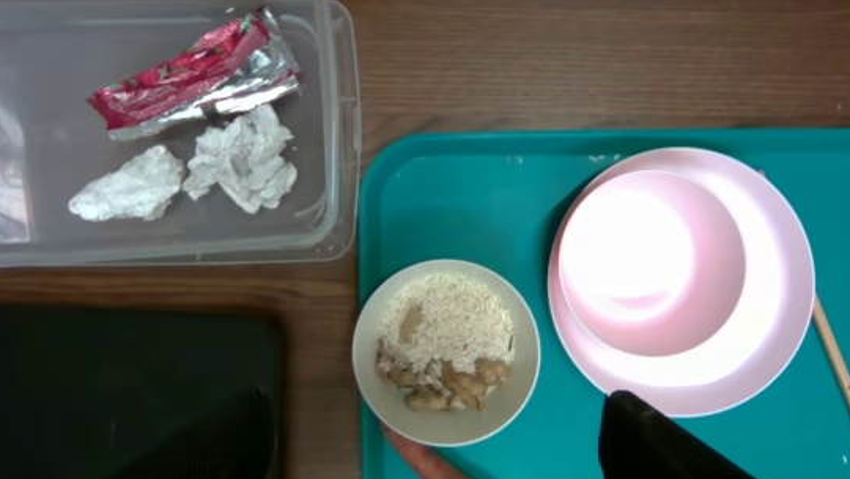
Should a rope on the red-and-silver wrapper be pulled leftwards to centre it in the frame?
no
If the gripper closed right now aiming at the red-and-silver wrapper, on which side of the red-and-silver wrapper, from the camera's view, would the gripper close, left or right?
right
